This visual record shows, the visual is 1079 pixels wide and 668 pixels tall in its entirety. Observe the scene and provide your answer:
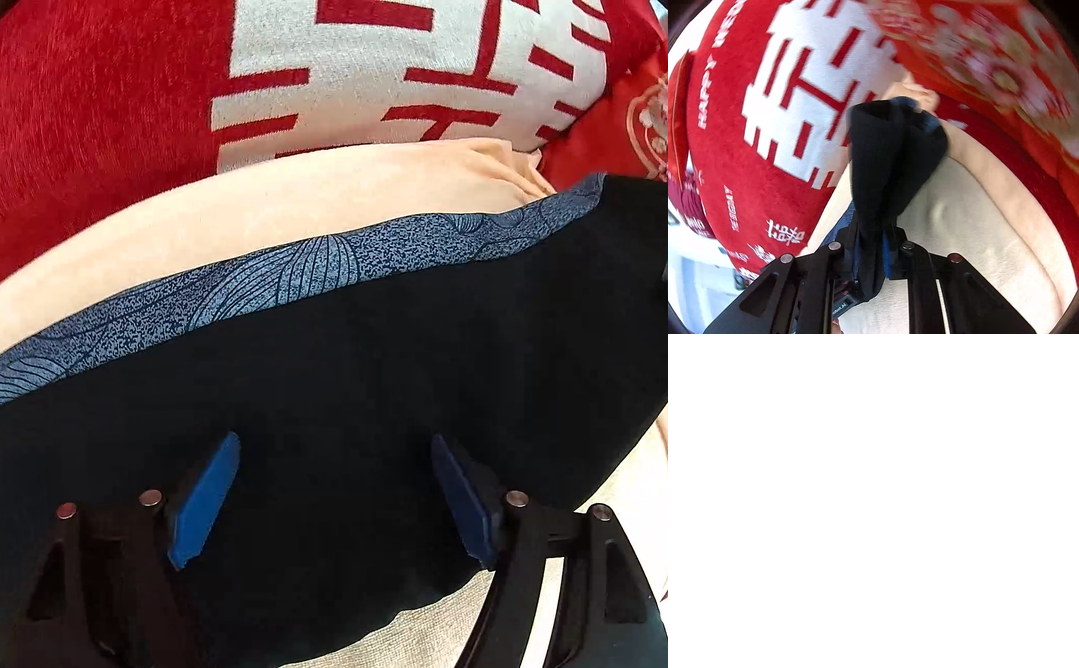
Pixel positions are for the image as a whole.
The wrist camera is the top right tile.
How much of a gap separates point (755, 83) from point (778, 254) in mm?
658

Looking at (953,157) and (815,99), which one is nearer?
(953,157)

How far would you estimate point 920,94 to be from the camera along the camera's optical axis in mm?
206

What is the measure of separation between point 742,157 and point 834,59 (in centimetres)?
30.3

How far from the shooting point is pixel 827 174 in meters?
0.326

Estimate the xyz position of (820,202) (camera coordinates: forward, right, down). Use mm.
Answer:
(378, -121, 69)

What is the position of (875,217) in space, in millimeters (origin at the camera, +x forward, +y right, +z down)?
(88, 3, 24)

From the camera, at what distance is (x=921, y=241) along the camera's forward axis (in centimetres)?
15.6

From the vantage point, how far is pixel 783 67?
190mm

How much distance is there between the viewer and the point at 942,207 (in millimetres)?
149

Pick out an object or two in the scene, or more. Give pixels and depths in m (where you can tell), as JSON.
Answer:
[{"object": "large white character", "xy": [781, 124], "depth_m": 0.244}, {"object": "cream sofa seat", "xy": [976, 231], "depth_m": 0.112}, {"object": "black pants", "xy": [886, 154]}]

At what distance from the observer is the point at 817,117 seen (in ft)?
0.794

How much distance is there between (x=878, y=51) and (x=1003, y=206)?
25.4cm

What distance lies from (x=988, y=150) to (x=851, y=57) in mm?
219

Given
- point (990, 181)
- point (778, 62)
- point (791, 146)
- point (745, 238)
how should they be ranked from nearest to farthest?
point (990, 181)
point (778, 62)
point (791, 146)
point (745, 238)

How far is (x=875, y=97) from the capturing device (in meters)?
0.246

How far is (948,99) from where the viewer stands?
0.545 feet

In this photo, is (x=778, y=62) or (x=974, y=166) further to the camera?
(x=778, y=62)
